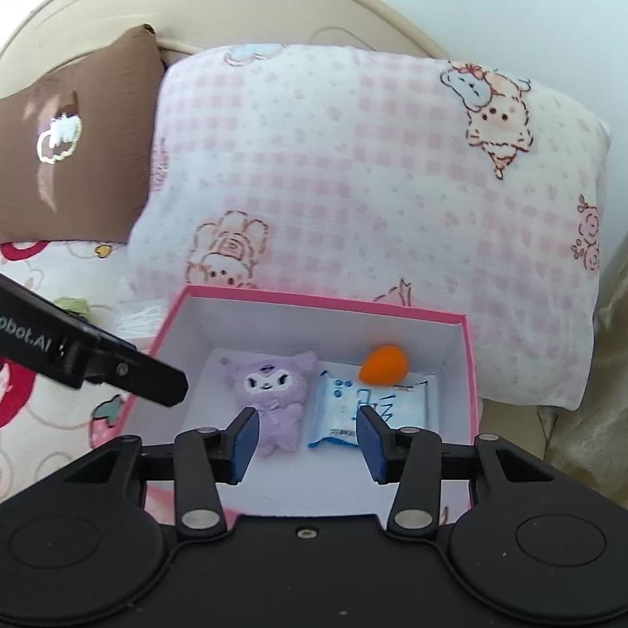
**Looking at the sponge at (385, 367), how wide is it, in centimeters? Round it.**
I'd estimate 5 cm.

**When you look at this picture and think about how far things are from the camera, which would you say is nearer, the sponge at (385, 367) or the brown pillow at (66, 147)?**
The sponge is closer.

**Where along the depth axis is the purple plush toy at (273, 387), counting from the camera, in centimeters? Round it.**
Roughly 35 cm from the viewpoint.

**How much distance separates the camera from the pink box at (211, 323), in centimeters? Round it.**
It's about 40 cm away.

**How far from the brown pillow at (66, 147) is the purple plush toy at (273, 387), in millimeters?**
Around 520 mm.

